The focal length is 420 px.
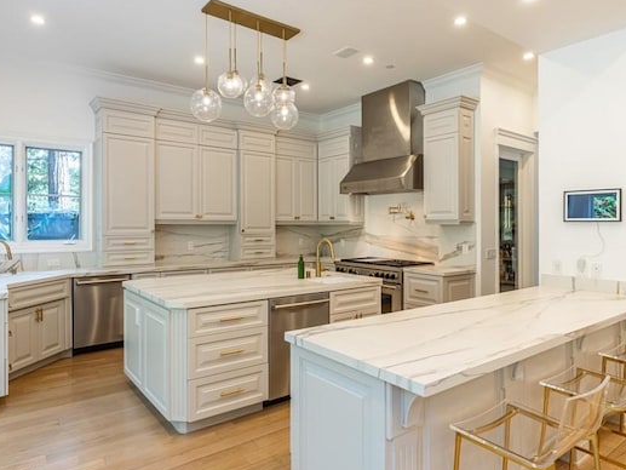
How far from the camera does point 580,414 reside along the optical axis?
1.41 m

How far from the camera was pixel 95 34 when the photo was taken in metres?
3.70

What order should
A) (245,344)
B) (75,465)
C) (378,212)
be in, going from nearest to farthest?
(75,465), (245,344), (378,212)

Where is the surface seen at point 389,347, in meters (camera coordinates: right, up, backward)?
(0.29, -0.42, -1.59)

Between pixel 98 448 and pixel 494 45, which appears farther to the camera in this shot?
pixel 494 45

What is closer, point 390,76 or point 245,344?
point 245,344

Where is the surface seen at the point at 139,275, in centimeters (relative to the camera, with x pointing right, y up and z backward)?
(-181, -42, -445)

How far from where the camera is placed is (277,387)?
9.73 ft

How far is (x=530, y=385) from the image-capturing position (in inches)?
77.8

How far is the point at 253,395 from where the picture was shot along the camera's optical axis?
285 cm

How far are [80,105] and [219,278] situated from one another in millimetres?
2700

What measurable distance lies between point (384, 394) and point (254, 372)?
1621 millimetres

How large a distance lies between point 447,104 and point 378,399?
3.67 metres

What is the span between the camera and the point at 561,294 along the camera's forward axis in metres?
2.68

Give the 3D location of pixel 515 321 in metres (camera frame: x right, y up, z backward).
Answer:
(0.95, -0.40, -1.97)

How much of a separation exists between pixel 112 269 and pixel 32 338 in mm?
940

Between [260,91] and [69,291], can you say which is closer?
[260,91]

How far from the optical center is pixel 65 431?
266 centimetres

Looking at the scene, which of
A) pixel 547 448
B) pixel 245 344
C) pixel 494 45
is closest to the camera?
pixel 547 448

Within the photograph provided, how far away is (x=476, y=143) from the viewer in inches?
174

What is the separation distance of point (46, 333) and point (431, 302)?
3622mm

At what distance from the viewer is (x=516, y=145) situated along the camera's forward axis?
4790 millimetres

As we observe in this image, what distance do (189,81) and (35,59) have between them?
1.50 metres
